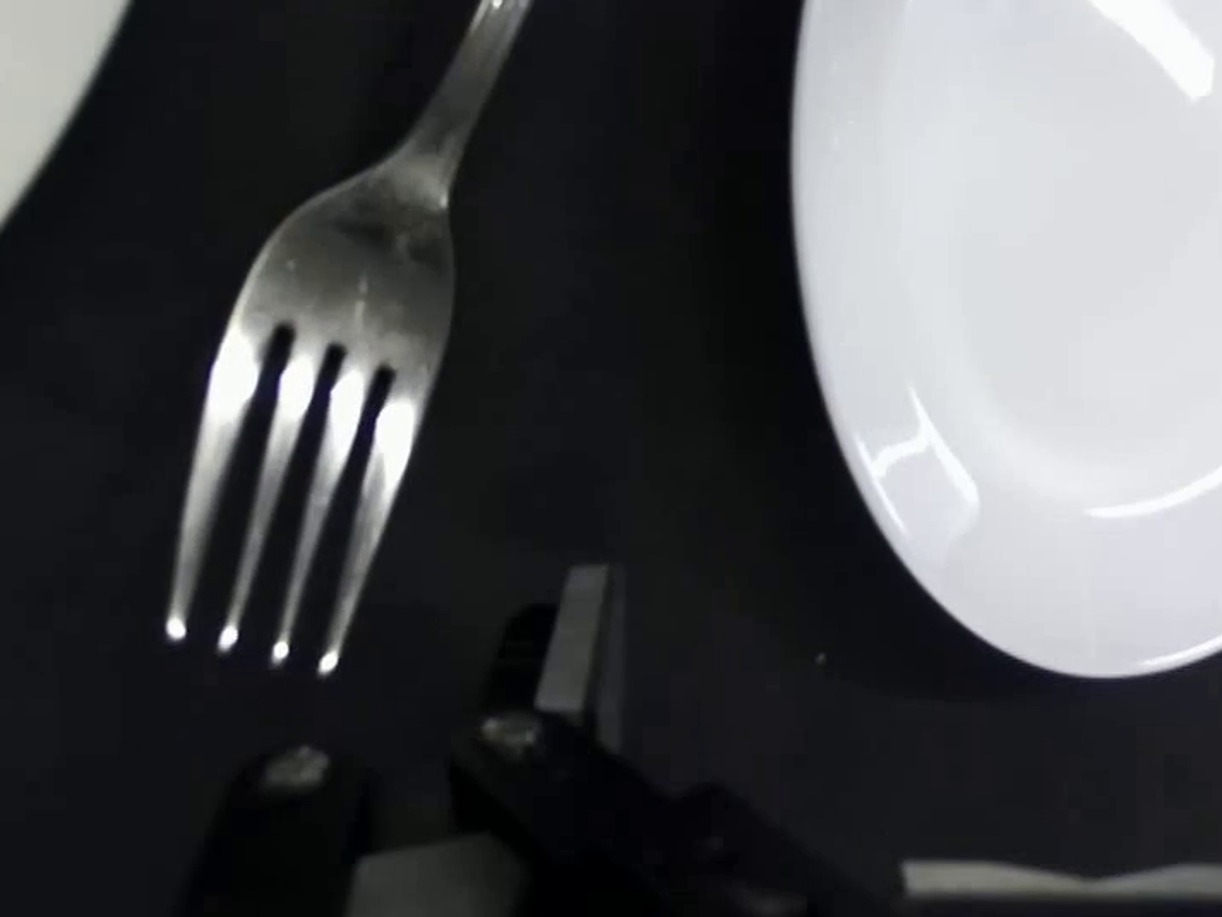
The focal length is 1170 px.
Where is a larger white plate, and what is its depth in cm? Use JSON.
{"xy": [1156, 91], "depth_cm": 21.3}
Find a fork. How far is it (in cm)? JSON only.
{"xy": [348, 283], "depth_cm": 14.4}
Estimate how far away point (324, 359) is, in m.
0.146
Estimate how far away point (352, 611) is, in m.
0.154
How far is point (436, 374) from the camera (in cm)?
15.3
